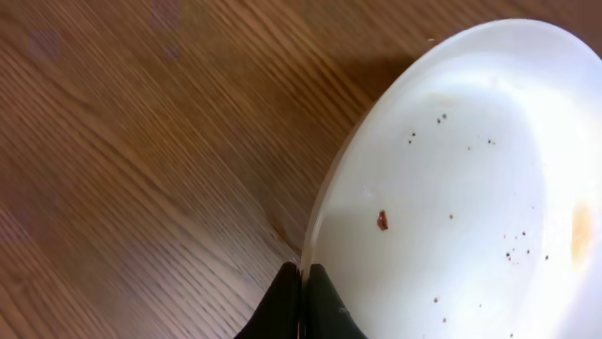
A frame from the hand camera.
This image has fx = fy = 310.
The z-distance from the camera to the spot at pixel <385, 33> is 216 millimetres.
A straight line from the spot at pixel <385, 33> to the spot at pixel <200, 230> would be 201 millimetres long.
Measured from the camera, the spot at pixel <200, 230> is 239 millimetres away.
